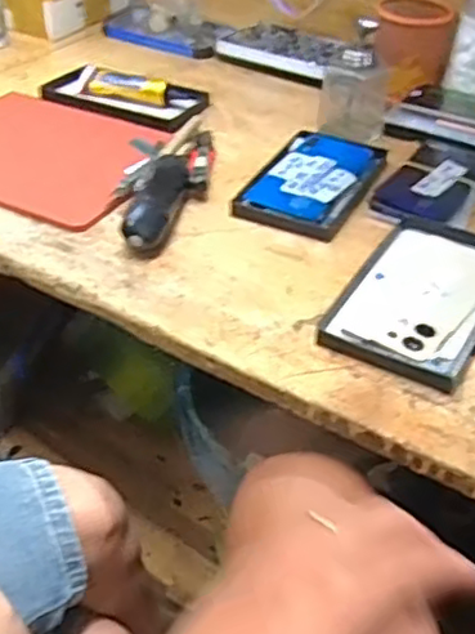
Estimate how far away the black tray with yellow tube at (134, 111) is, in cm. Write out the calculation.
Opposite edges: (51, 80), (198, 114)
True span ≈ 17.3 cm
Apparent span = √((198 - 51)² + (114 - 80)²) = 151 px
Focal length ≈ 770 px
Distance = focal length × true span / apparent span = 770 × 17.3 / 151 = 88.2 cm
